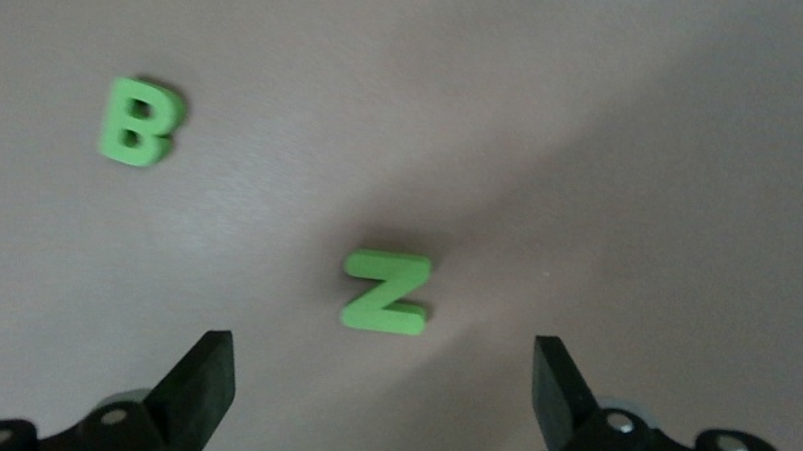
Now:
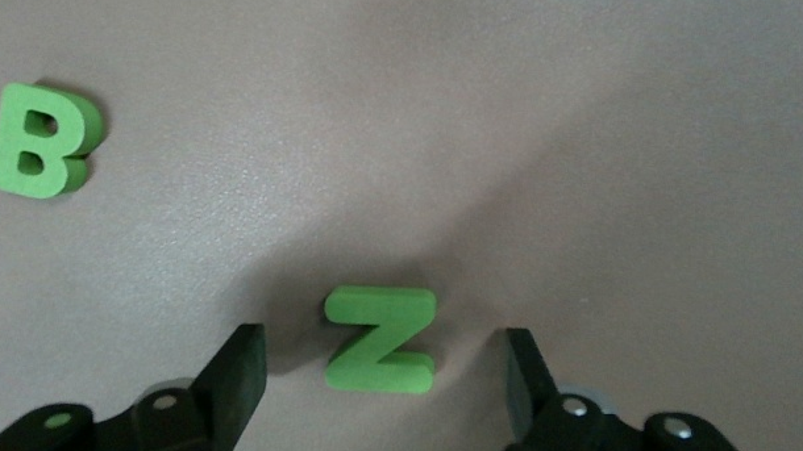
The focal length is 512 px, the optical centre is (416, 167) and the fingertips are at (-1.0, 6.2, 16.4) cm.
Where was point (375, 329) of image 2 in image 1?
[382, 283]
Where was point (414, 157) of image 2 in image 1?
[425, 153]
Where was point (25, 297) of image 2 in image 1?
[115, 241]
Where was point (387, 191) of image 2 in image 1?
[400, 178]
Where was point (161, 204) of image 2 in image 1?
[224, 176]
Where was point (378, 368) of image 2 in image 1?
[382, 313]
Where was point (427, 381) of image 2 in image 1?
[419, 326]
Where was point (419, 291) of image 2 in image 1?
[418, 257]
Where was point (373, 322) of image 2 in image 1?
[381, 278]
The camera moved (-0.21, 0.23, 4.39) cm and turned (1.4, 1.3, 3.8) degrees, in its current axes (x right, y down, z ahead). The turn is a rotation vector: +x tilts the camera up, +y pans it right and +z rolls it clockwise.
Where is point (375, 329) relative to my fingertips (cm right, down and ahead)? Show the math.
Match in image 1: (382, 283)
Lens distortion: small
With the camera's turn undone = (382, 283) rotated by (-1.4, -1.3, -3.8) degrees = (378, 299)
Parallax in y = 299 − 329 = -30 px
Pixels from centre = 299 − 167 = 132 px
Depth = (focal length × move down − pixels from centre × move ahead) ÷ parallax = (512 × 0.23 − 132 × 4.39) ÷ (-30) = (117.76 − 579.48) ÷ (-30) = -461.72 ÷ (-30) = 15.4 cm
Right of the camera = (x − centre x) × depth ÷ focal length = (375 − 416) × 15.4 ÷ 512 = -1.2 cm
Down from the camera = (y − centre y) × depth ÷ focal length = (329 − 167) × 15.4 ÷ 512 = 4.9 cm
Offset = (right, down, depth) − fingertips = (-1.2, 4.9, 15.4) − (-1.0, 6.2, 16.4) = (-0.2, -1.3, -1.0) cm
Between the fingers? maybe
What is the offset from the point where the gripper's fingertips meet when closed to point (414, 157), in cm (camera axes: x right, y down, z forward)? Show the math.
Match in image 1: (425, 153)
Lens distortion: small
With the camera's turn undone = (425, 153) rotated by (-1.4, -1.3, -3.8) degrees = (413, 165)
Parallax in y = 165 − 157 = 8 px, too small to triangulate
Estimated depth ≈ 14.8 cm
Right of the camera = (x − centre x) × depth ÷ focal length = (414 − 416) × 14.8 ÷ 512 = -0.1 cm
Down from the camera = (y − centre y) × depth ÷ focal length = (157 − 167) × 14.8 ÷ 512 = -0.3 cm
Offset = (right, down, depth) − fingertips = (-0.1, -0.3, 14.8) − (-1.0, 6.2, 16.4) = (0.9, -6.5, -1.6) cm
Between the fingers? no
